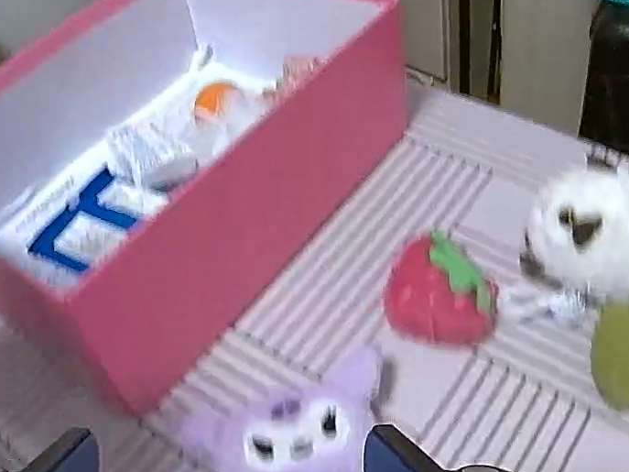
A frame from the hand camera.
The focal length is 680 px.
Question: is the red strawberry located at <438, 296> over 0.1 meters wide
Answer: no

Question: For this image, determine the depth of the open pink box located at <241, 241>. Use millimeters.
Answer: 366 millimeters

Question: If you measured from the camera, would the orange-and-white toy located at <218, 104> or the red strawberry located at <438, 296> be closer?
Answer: the red strawberry

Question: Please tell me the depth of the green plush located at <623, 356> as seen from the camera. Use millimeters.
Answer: 298 millimeters

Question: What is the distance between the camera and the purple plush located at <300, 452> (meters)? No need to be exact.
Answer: 0.30 meters

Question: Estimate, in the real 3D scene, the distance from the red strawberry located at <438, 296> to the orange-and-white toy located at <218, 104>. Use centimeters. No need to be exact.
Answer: 22 centimeters

